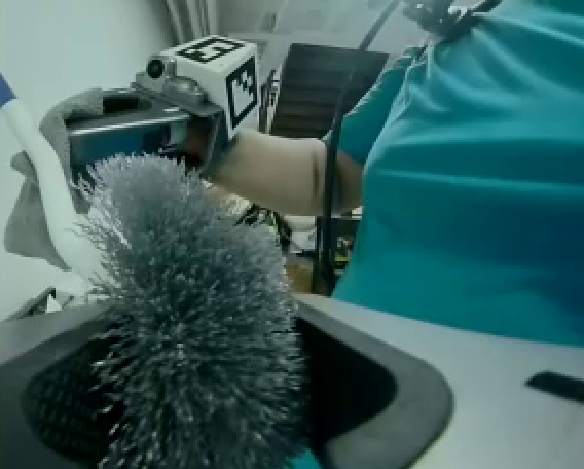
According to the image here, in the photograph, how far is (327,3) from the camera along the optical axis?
2.412 m

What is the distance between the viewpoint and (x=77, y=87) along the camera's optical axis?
39.55 inches

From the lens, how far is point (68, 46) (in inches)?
33.81

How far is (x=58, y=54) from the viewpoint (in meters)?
0.805

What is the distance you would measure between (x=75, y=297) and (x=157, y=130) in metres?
1.055

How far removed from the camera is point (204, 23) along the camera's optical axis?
7.838 ft

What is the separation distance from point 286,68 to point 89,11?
3152 mm

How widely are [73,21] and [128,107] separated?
1200 millimetres

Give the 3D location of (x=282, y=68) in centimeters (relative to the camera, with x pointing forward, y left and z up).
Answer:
(376.7, 3.9, 217.6)

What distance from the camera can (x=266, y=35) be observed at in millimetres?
2987

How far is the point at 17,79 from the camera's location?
620 millimetres

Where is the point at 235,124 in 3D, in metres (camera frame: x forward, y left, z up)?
(0.259, 0.048, 0.096)

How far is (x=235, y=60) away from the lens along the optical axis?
0.224m

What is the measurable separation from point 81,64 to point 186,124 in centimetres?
129.3

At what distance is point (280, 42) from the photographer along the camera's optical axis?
316.0 centimetres

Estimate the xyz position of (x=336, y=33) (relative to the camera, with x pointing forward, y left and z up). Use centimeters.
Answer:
(301.4, -59.8, 214.7)
